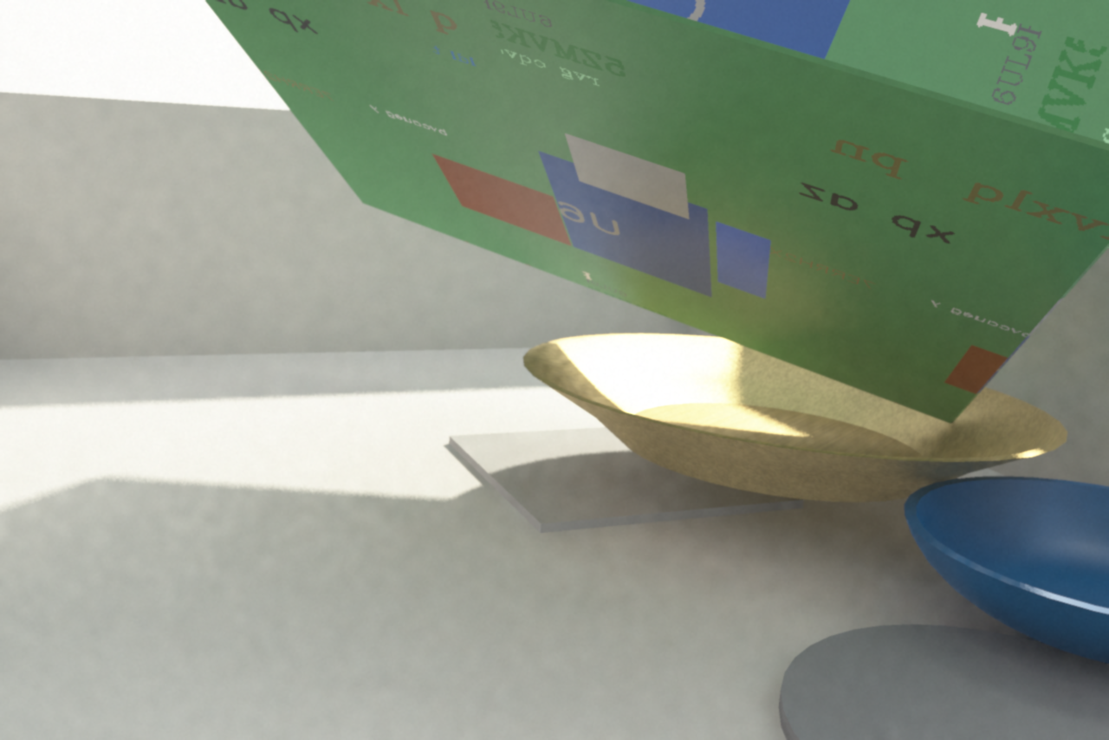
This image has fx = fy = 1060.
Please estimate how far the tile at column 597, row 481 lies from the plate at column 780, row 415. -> 0.075m.
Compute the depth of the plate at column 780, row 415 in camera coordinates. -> 0.378m.
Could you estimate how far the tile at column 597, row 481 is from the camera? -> 0.349m.
